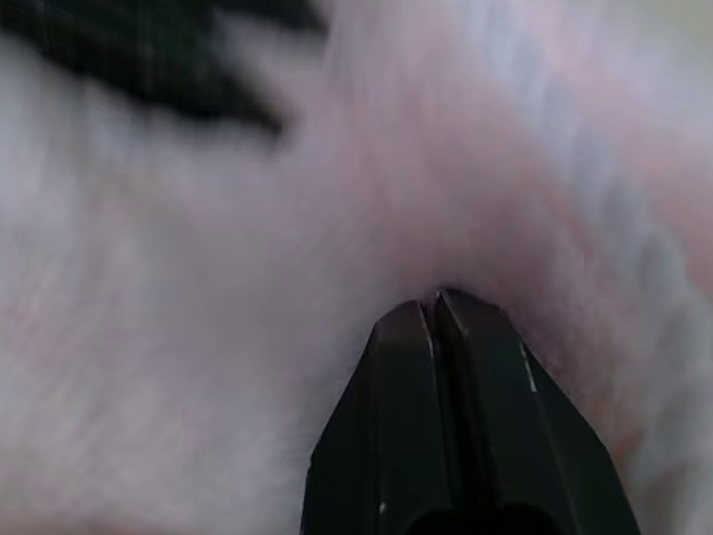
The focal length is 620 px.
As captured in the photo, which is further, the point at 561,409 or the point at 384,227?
the point at 384,227

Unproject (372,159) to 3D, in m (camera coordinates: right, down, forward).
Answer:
(0.003, -0.017, 0.098)

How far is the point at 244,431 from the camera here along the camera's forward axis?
0.258ft

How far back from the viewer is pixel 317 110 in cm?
10.3

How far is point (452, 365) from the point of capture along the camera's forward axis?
0.072 metres

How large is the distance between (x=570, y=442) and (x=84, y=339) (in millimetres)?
59

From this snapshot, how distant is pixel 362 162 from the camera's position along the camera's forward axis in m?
0.098

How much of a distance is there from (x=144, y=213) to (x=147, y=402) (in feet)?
0.095

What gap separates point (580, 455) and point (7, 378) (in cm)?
6.6

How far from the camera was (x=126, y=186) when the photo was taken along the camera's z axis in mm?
94

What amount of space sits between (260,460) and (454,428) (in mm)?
26

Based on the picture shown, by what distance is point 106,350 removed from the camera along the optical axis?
3.13 inches

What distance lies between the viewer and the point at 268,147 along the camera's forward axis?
0.101m

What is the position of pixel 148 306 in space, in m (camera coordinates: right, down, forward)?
(-0.028, 0.005, 0.084)

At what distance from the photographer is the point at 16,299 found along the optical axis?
0.079 m

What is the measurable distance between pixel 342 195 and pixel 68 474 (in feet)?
0.175

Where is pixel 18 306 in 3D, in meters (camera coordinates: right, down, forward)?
(-0.042, 0.005, 0.078)

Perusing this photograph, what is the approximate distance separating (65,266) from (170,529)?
37 millimetres

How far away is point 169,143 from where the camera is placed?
9.7cm

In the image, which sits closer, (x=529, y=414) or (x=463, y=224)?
(x=529, y=414)
